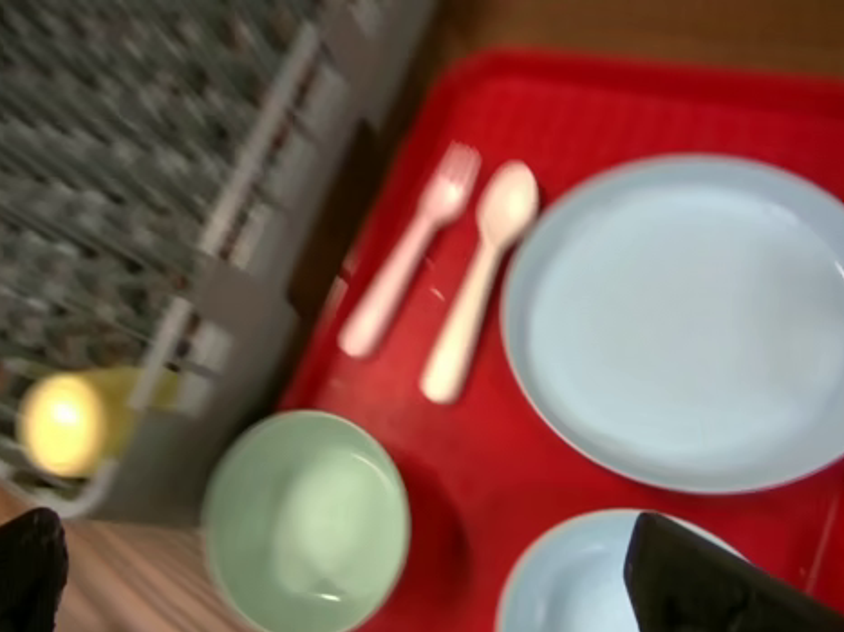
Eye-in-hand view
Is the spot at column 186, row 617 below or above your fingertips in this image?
below

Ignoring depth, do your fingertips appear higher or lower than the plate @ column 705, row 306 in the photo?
lower

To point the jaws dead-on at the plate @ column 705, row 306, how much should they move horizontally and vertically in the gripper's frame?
right: 19.6 cm and down: 5.3 cm

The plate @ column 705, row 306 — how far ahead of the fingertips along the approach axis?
roughly 22.4 cm

